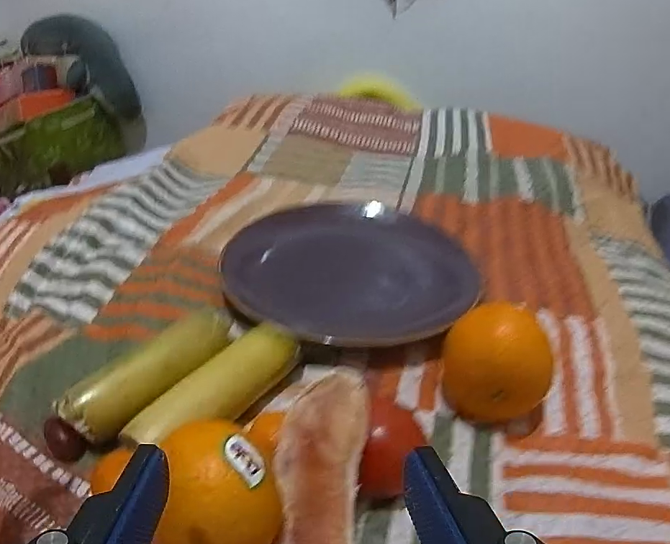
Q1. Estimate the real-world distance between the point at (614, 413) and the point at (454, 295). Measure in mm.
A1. 139 mm

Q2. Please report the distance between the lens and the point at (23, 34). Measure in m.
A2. It's roughly 1.319 m from the lens.

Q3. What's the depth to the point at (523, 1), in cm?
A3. It's roughly 106.5 cm from the lens.

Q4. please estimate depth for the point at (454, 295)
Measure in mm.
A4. Maybe 308 mm.

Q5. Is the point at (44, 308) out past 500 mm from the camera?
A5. no

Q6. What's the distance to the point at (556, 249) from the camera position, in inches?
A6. 15.6 in from the camera.

